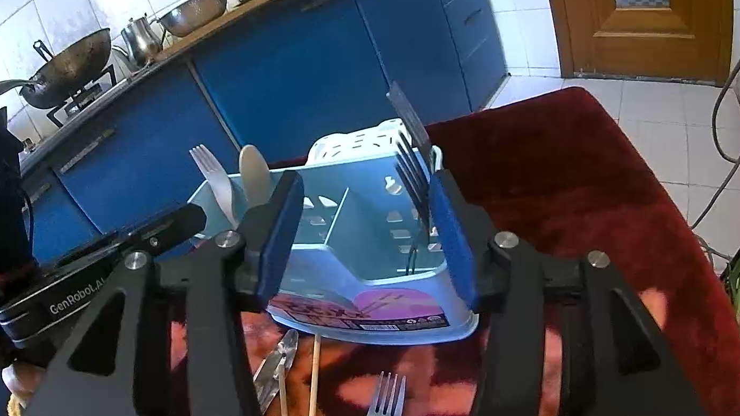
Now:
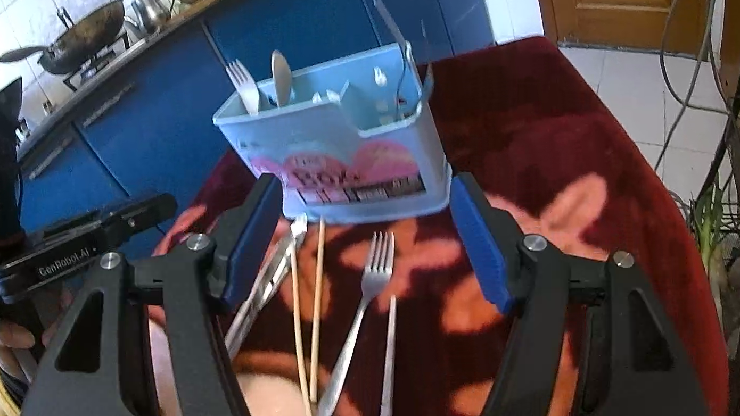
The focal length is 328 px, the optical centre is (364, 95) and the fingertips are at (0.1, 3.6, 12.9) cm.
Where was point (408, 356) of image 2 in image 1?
out of view
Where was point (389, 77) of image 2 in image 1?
[404, 187]
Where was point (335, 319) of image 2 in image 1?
out of view
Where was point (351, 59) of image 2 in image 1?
[353, 156]
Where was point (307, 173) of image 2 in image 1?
[295, 304]
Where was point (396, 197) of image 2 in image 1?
[411, 330]
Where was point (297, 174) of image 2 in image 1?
[283, 303]
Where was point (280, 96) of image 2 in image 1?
[254, 199]
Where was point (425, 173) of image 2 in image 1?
[450, 313]
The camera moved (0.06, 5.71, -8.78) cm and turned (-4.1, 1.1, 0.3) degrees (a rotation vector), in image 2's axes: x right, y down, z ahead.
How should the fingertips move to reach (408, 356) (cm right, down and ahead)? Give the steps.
Same point in image 1: out of view, so can't triangulate
Depth by eye ≈ 16.5 cm
Right of the camera ≈ 2.9 cm
Down from the camera ≈ 17.4 cm
From the fingertips = (right, down, depth) − fingertips = (2.9, 17.4, 16.5) − (0.1, 3.6, 12.9) = (2.8, 13.8, 3.6) cm
If I closed now, would that point be between the fingertips? no
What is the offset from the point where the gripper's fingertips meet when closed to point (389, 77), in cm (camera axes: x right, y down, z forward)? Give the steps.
Same point in image 1: (404, 187)
Lens distortion: small
With the camera's turn undone = (404, 187) rotated by (4.1, -1.1, -0.3) degrees = (397, 162)
Shift in y = 162 − 77 = 85 px
Pixels from centre = 162 − 95 = 67 px
Depth = (focal length × move down − pixels from centre × move ahead) / shift = (328 × 5.71 − 67 × (-8.78)) / 85 = (1872.88 − (-588.26)) / 85 = 2461.14 / 85 = 29.0 cm
Right of the camera = (x − centre x) × depth / focal length = (389 − 364) × 29.0 / 328 = 2.2 cm
Down from the camera = (y − centre y) × depth / focal length = (77 − 95) × 29.0 / 328 = -1.6 cm
From the fingertips = (right, down, depth) − fingertips = (2.2, -1.6, 29.0) − (0.1, 3.6, 12.9) = (2.1, -5.2, 16.1) cm
If I closed now, would that point be between the fingertips? no
